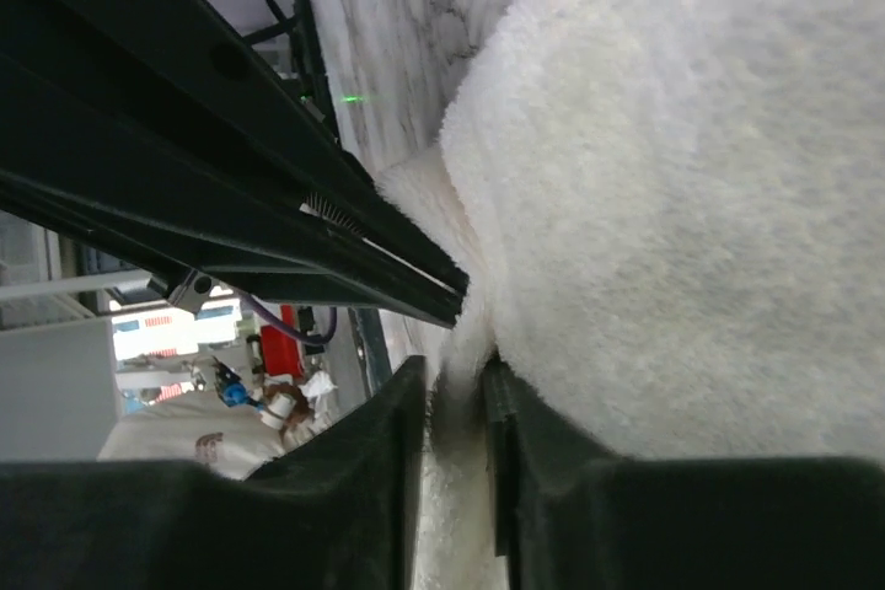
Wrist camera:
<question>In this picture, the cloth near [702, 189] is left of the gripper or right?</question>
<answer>From what I can see, right.</answer>
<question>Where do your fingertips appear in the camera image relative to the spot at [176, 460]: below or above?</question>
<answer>The fingertips appear above the spot at [176, 460] in the camera image.</answer>
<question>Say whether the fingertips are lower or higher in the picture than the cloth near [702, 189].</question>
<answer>In the picture, the fingertips appear lower than the cloth near [702, 189].</answer>
